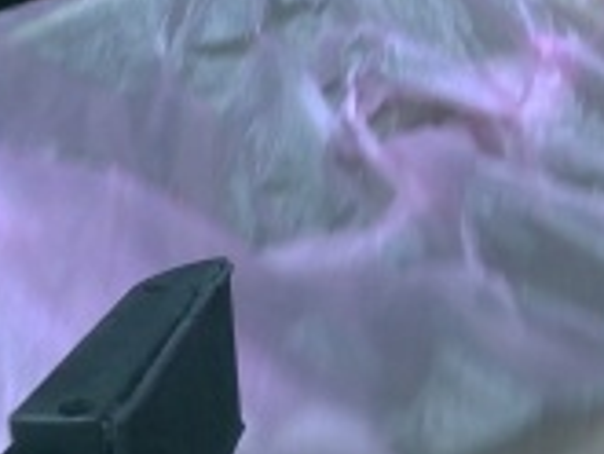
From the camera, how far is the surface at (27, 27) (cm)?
about 25cm

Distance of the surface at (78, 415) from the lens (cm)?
about 7cm

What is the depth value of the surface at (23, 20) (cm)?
about 26cm

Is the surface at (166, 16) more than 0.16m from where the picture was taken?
yes

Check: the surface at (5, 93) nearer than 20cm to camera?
no

